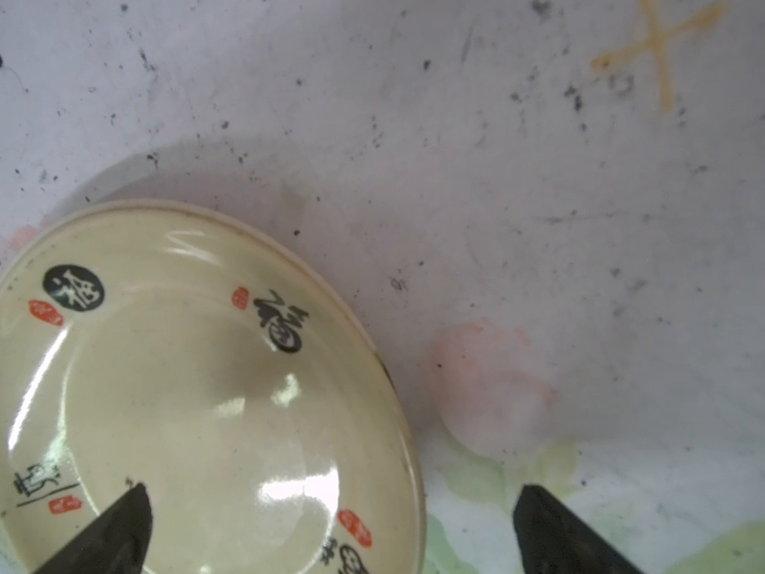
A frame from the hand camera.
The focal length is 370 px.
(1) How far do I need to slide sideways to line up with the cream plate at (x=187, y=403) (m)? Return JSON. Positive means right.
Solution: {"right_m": -0.048}
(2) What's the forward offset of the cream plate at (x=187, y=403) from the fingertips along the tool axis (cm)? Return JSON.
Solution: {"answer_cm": 3.6}
